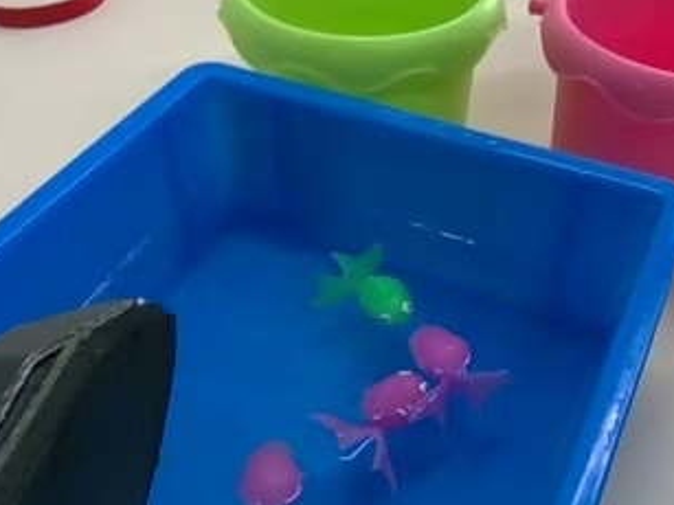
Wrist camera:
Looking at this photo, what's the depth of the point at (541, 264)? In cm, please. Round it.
Approximately 31 centimetres.

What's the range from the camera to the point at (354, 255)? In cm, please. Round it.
Approximately 36 centimetres.

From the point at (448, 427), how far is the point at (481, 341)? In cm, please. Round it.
Approximately 4 centimetres.

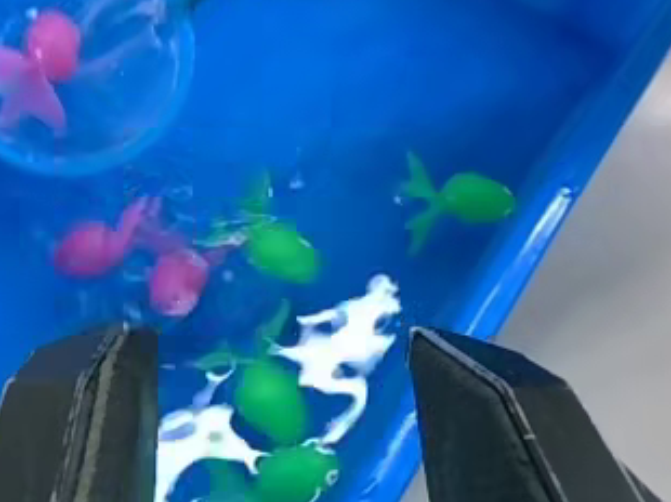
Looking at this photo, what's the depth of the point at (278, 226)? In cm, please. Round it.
Approximately 28 centimetres.

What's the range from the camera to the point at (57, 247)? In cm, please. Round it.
Approximately 27 centimetres.

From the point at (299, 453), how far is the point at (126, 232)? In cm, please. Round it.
Approximately 9 centimetres.

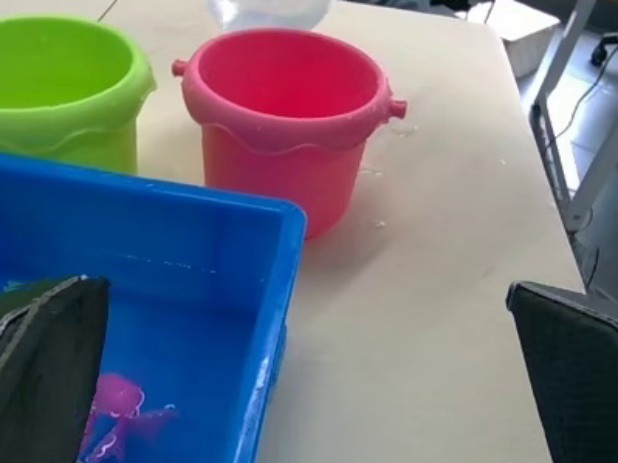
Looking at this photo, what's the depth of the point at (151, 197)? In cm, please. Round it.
Approximately 28 centimetres.

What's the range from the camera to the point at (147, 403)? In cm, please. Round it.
Approximately 26 centimetres.

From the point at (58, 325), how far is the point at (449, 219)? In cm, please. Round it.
Approximately 38 centimetres.

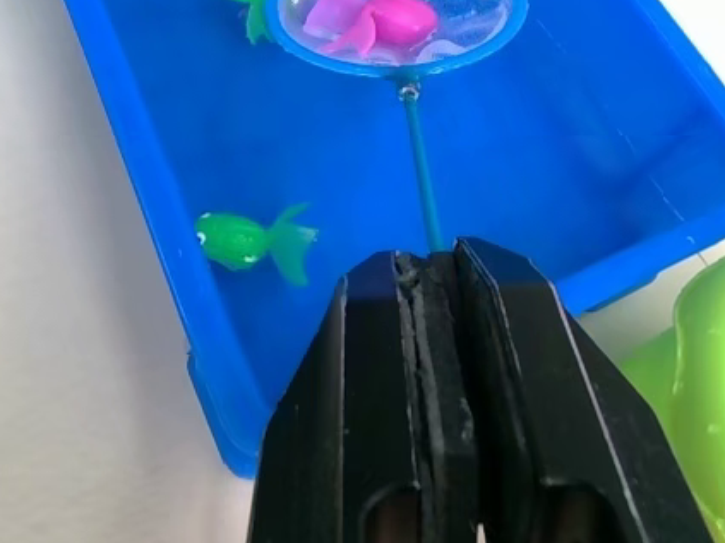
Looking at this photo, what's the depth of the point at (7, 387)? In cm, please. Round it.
Approximately 22 centimetres.

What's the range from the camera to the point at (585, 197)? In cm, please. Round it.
Approximately 27 centimetres.

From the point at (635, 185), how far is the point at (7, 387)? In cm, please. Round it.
Approximately 24 centimetres.

